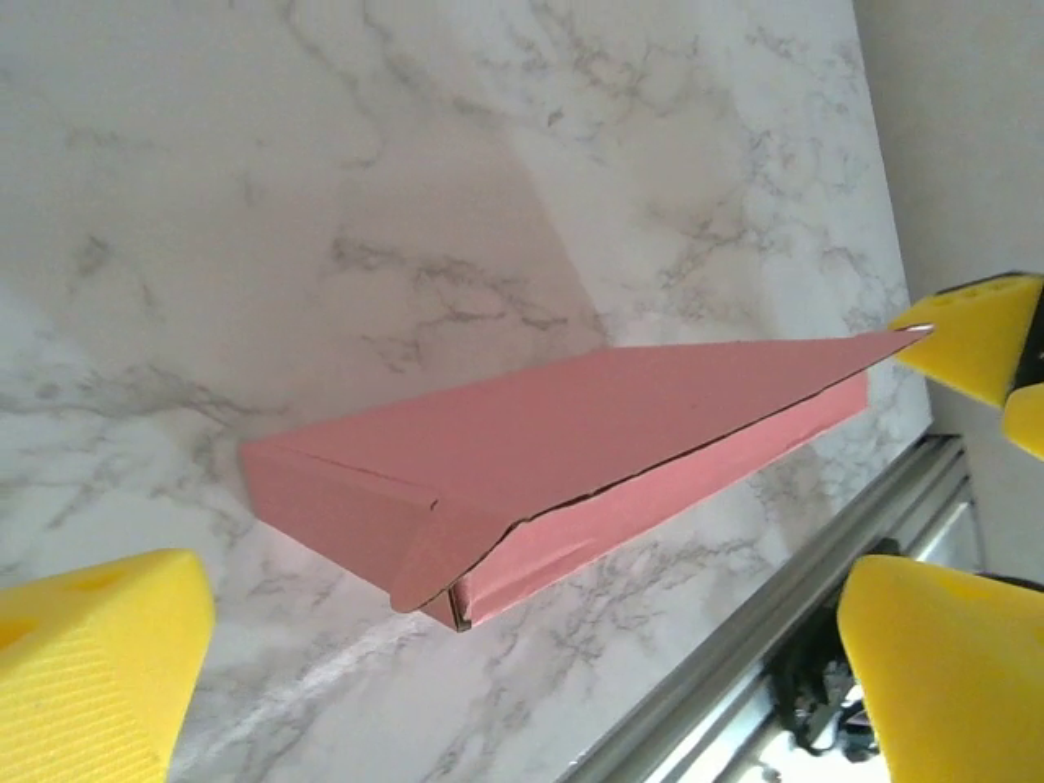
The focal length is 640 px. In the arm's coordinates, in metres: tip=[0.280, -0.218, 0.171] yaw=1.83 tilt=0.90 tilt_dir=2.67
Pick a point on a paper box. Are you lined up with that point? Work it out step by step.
Paper box: at (462, 498)
Spot straight below the gripper: (446, 567)
Error right in the picture ≈ 0.009 m
Error up in the picture ≈ 0.011 m
Picture right, in the arm's axes = (cos(yaw), sin(yaw)) = (cos(1.83), sin(1.83)) = (-0.256, 0.967)
Picture up, in the arm's axes = (-sin(yaw), cos(yaw)) = (-0.967, -0.256)
Move = error right * picture right + error up * picture up = 0.009 * (-0.256, 0.967) + 0.011 * (-0.967, -0.256) = (-0.013, 0.006) m
New position = tip + move = (0.280, -0.218) + (-0.013, 0.006) = (0.267, -0.212) m
Distance to move = sqrt((-0.013)^2 + 0.006^2) = 0.014 m
Lined up (within 0.02 m)? 0.014 < 0.02, so yes
